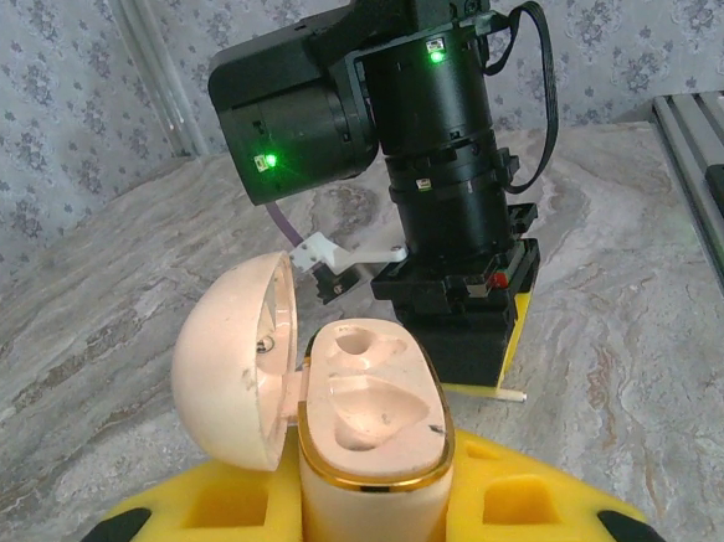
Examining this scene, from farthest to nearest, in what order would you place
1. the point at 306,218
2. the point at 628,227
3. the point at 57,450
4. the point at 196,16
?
the point at 196,16 > the point at 306,218 > the point at 628,227 > the point at 57,450

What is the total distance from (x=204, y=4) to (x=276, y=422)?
31.10 inches

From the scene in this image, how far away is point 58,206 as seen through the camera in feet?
2.118

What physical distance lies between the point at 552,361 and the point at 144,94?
0.755 meters

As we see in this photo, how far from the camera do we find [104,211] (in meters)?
0.662

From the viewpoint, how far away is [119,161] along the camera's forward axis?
0.743 m

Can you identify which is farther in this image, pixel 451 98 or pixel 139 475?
pixel 139 475

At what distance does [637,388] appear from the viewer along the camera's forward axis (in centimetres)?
29.1

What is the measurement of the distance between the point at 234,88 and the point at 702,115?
580 millimetres

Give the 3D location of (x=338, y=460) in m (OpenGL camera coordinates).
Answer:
(-0.003, -0.024, -0.060)

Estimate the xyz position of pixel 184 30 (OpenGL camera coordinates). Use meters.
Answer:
(-0.272, 0.368, -0.742)

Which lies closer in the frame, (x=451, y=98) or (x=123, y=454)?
(x=451, y=98)

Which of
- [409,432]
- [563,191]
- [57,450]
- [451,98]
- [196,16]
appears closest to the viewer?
[409,432]

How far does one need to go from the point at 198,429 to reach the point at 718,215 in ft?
1.561

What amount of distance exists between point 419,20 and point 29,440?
0.374 metres

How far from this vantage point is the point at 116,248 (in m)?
0.560

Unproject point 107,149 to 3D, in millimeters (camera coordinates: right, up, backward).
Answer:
(-380, 182, -720)

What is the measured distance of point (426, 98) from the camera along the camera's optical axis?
20.2 centimetres

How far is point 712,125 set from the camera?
53.6 cm

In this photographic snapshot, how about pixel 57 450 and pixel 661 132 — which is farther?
pixel 661 132

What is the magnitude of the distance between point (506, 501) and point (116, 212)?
683 mm

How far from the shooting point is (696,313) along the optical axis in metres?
0.331

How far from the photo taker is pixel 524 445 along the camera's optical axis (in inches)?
10.82
